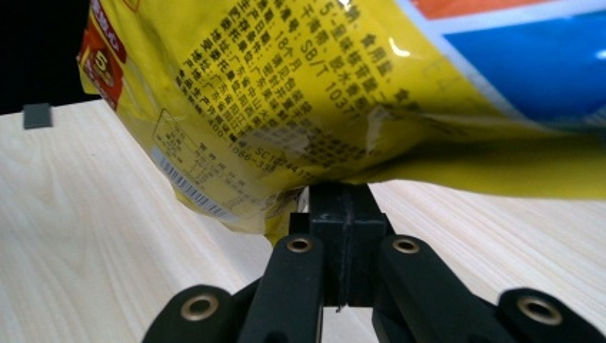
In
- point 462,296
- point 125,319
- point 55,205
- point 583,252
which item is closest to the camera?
point 462,296

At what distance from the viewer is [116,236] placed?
0.712ft

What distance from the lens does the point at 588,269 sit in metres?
0.268

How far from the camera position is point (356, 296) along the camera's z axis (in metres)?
0.080

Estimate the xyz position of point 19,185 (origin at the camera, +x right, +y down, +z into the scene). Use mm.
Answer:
(-220, 11, 239)

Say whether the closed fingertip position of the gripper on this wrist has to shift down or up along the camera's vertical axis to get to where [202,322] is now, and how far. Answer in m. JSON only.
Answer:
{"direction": "down", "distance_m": 0.019}

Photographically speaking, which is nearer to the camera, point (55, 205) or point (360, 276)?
point (360, 276)

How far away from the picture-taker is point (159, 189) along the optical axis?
259 mm

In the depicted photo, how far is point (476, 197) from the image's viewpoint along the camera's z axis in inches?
12.69

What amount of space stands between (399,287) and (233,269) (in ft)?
0.561

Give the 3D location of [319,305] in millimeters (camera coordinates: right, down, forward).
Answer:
(3, 23, 54)

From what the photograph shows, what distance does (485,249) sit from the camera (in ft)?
0.869

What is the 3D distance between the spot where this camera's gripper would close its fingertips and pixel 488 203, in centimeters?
27.7

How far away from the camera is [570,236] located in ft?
0.980

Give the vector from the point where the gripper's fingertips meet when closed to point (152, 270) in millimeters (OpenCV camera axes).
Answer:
(-107, 58, 89)

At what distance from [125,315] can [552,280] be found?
313mm

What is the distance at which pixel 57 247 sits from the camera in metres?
0.203

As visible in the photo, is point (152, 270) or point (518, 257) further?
point (518, 257)

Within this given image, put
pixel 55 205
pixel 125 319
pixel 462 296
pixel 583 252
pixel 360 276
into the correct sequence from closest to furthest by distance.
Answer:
1. pixel 462 296
2. pixel 360 276
3. pixel 125 319
4. pixel 55 205
5. pixel 583 252

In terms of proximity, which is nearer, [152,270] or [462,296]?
[462,296]

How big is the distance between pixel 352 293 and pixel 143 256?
178 millimetres

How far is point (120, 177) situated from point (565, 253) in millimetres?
398

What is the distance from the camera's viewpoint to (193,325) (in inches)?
2.04

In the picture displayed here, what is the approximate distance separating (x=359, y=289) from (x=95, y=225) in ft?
0.712

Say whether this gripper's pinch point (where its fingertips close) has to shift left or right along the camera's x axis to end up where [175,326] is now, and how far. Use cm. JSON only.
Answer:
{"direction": "left", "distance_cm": 3.0}

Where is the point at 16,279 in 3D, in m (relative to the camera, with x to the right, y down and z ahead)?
(-0.170, 0.064, 0.184)

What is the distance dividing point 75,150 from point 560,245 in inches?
17.92
